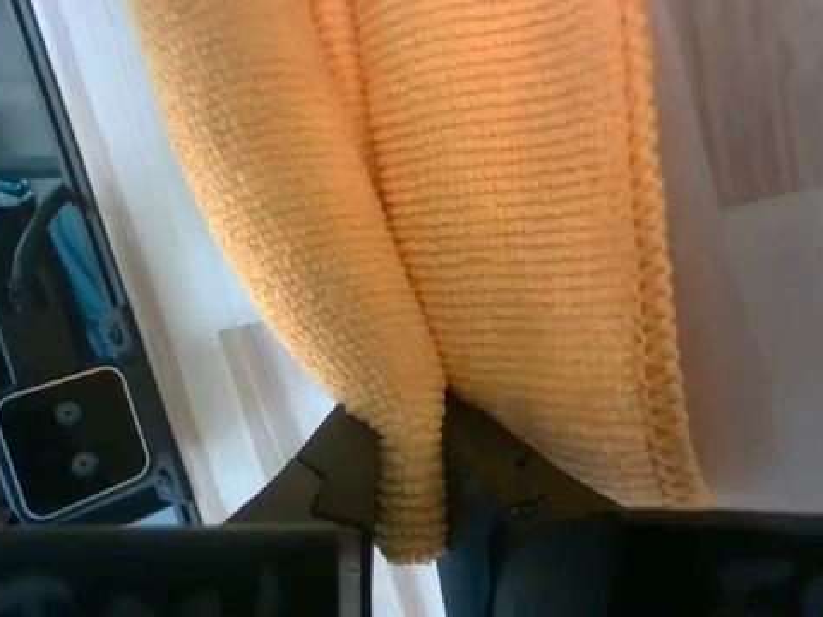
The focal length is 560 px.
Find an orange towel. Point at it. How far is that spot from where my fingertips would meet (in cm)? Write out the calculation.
Where the fingertips would meet: pixel (389, 405), depth ≈ 10.9 cm
Orange towel: pixel (414, 136), depth ≈ 8.5 cm
Ahead = object depth - fingertip depth = 8.5 - 10.9 = -2.4 cm
Right of the fingertips ≈ 0.2 cm
Down from the fingertips ≈ -4.5 cm
Distance = sqrt(ahead^2 + right^2 + down^2) = sqrt((-2.4)^2 + 0.2^2 + (-4.5)^2) = 5.1 cm
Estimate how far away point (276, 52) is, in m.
0.085
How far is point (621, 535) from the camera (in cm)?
4.1
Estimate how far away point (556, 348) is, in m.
0.077
